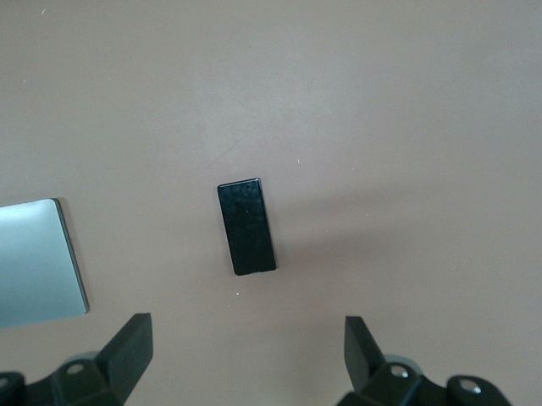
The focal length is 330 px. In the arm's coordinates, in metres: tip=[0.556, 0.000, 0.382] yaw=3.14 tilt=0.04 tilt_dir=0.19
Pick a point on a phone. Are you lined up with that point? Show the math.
Phone: at (241, 198)
Where the gripper would land: (273, 211)
Gap right in the picture ≈ -0.052 m
Gap up in the picture ≈ 0.022 m
Picture right, in the arm's axes = (cos(yaw), sin(yaw)) = (cos(3.14), sin(3.14)) = (-1.000, 0.002)
Picture up, in the arm's axes = (-sin(yaw), cos(yaw)) = (-0.002, -1.000)
Move = gap right * picture right + gap up * picture up = -0.052 * (-1.000, 0.002) + 0.022 * (-0.002, -1.000) = (0.052, -0.022) m
New position = tip + move = (0.556, 0.000) + (0.052, -0.022) = (0.608, -0.022) m
Length of the move = sqrt(0.052^2 + (-0.022)^2) = 0.056 m
Lined up (within 0.02 m)? 0.056 >= 0.02, so no
